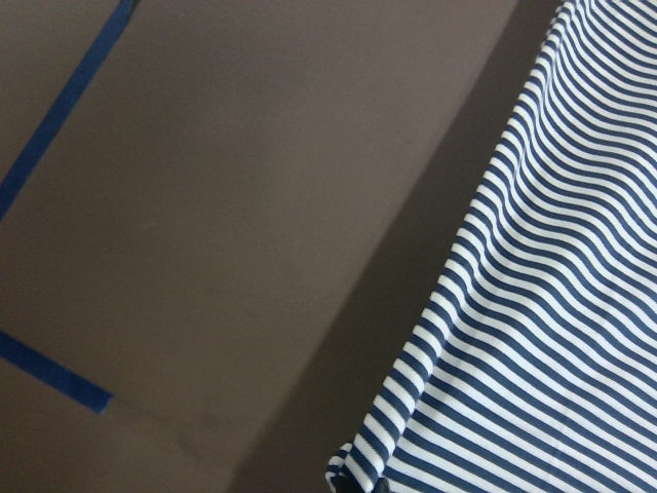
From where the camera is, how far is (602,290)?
218 mm

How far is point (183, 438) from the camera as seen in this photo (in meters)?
0.203

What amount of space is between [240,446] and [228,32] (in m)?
0.193

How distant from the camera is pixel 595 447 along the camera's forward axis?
20.2 cm

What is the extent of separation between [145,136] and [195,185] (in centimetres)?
3.5

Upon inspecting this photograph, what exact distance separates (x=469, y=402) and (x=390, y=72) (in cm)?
15.4

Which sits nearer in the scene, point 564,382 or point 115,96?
point 564,382

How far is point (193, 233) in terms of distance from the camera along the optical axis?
21.8cm

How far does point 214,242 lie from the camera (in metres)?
0.217

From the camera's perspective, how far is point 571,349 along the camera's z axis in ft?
0.684

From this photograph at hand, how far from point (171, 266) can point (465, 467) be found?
5.91 inches

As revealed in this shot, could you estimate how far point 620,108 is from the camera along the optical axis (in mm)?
242

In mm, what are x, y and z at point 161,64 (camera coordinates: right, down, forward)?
(-81, -90, 232)

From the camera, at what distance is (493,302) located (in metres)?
0.205

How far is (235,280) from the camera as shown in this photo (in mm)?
214

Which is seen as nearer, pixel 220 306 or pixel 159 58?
pixel 220 306

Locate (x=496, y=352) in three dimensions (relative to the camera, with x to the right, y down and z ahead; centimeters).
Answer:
(6.9, 4.3, 19.8)

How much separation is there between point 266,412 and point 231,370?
0.023 metres

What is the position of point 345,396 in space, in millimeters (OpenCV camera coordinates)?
(7, 63, 205)

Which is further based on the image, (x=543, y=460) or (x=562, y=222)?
(x=562, y=222)

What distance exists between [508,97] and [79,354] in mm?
229
